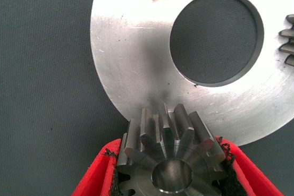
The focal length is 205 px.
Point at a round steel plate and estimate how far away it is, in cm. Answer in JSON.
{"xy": [132, 51], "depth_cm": 11.2}
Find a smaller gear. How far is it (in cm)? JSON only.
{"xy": [171, 169], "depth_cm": 8.0}
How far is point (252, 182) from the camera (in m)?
0.069
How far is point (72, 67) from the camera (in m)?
0.124
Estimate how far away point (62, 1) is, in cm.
11.2
